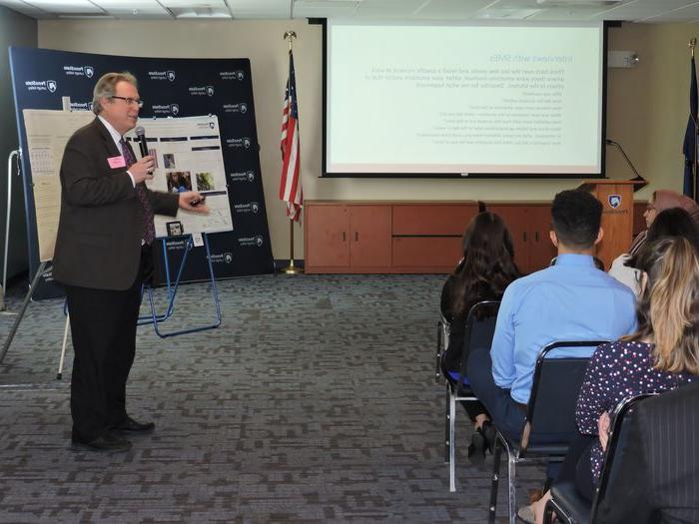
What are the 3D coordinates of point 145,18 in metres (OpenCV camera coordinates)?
(-2.27, -2.71, 9.91)

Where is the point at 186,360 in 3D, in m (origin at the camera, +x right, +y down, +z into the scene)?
(-1.07, 0.65, 5.85)

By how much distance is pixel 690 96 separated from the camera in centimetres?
1012

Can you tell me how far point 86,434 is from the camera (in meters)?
3.99

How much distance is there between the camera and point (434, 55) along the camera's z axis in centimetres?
1006

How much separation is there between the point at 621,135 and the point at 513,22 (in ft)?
6.22

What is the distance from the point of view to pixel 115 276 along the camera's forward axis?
12.6ft

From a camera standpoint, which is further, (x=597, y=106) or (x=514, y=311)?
(x=597, y=106)

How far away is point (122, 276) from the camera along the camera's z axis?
385 centimetres

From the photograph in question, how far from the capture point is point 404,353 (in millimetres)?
6066

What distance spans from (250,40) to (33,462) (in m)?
7.10

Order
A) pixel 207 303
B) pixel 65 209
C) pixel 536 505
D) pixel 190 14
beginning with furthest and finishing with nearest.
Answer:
pixel 190 14, pixel 207 303, pixel 65 209, pixel 536 505

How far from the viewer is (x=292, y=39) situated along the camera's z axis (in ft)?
32.8

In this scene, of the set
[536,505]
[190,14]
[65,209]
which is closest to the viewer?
[536,505]

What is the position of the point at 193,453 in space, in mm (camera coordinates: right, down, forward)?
(-705, 865, 4016)

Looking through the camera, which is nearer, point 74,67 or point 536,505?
point 536,505

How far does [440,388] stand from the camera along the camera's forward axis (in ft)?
17.0

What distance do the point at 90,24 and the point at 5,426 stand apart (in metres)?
6.66

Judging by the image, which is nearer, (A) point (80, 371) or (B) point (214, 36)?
(A) point (80, 371)

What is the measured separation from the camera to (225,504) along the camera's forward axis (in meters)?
3.42

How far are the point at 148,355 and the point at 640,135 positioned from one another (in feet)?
23.0

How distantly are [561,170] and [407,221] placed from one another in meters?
1.92

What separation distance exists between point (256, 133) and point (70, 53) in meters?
2.14
